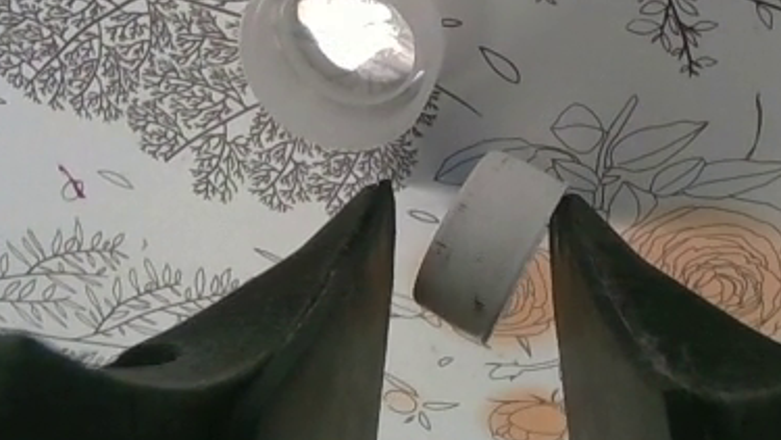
length estimate for the white bottle cap:
30 mm.
camera depth of the white bottle cap:
136 mm.
object width the white bottle cap:
16 mm.
